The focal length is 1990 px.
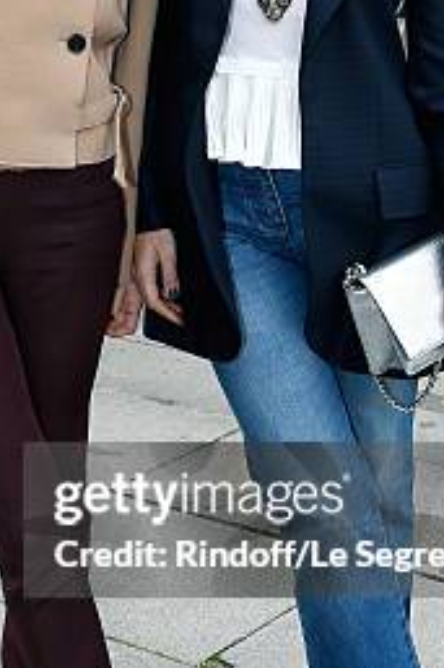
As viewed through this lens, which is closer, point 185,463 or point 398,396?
point 398,396

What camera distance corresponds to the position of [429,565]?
13.9 ft

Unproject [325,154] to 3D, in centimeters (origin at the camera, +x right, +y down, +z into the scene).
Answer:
(14, -25, 277)

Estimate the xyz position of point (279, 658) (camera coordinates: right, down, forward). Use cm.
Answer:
(11, 61, 380)

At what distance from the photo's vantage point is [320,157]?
9.08 ft

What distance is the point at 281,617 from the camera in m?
4.00

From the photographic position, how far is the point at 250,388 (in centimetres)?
291

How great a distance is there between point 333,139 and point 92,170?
13.4 inches

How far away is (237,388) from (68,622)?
0.42 metres

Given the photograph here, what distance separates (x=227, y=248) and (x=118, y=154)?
0.70 ft

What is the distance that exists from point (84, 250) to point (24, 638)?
1.82ft

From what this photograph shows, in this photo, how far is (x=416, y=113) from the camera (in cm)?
285

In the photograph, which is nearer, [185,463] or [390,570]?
[390,570]

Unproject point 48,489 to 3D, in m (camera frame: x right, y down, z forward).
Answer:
(-0.25, 0.22, 2.84)

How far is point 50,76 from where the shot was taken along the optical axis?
2.68 meters

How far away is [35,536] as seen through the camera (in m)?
2.79

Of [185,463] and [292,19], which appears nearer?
[292,19]

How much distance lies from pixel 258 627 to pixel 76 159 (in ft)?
4.88

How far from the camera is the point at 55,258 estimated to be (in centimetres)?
276

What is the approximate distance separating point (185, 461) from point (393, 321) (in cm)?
222

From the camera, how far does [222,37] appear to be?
2.80 m
